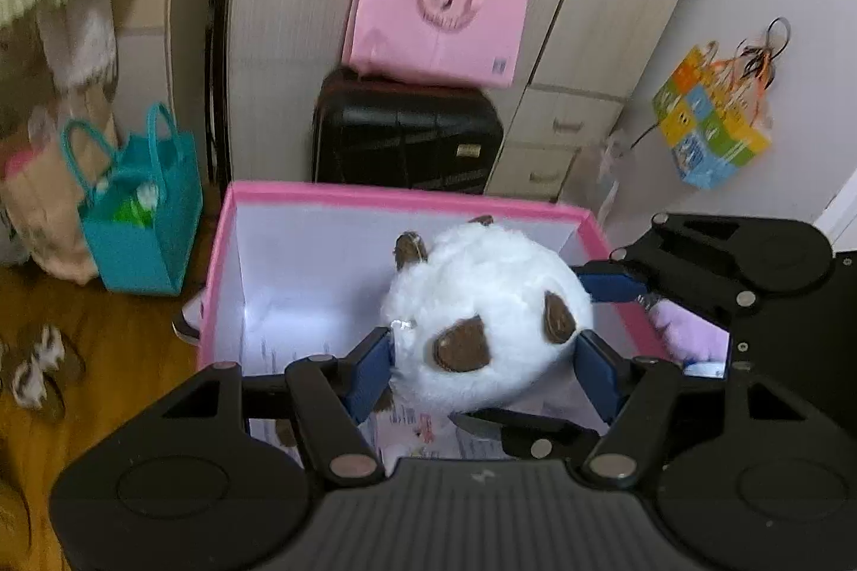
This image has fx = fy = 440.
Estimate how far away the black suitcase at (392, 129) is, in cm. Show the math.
Physical span ≈ 36.0 cm
Opposite edges: (312, 123), (502, 138)
Apparent span = √((502 − 312)² + (138 − 123)²) = 191 px
Distance from the camera = focal length × physical span / apparent span = 440 × 36.0 / 191 = 82.9 cm
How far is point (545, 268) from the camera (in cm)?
15.6
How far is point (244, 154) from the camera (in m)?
0.91
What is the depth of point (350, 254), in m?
0.24
